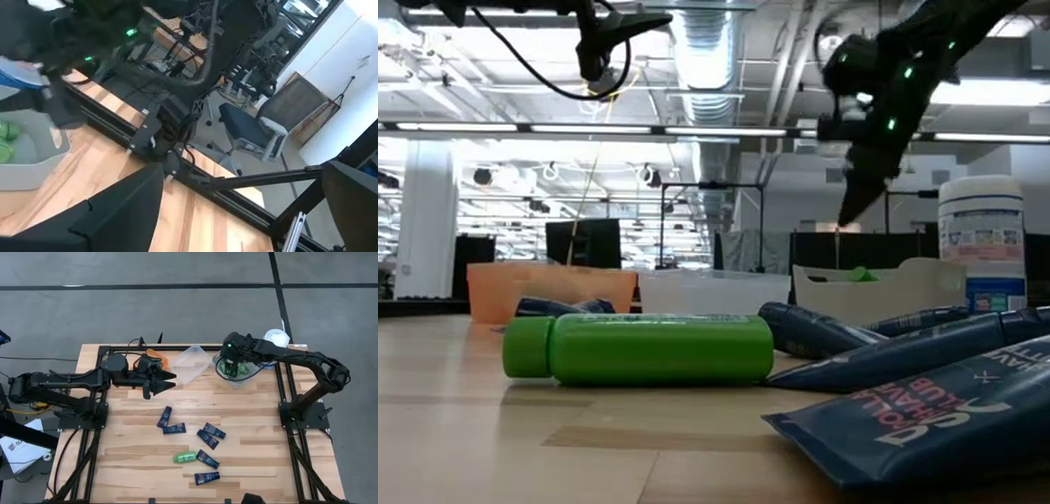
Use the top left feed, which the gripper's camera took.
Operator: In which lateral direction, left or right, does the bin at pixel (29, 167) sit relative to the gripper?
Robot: left
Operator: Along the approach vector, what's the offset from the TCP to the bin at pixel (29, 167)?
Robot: 9.7 in
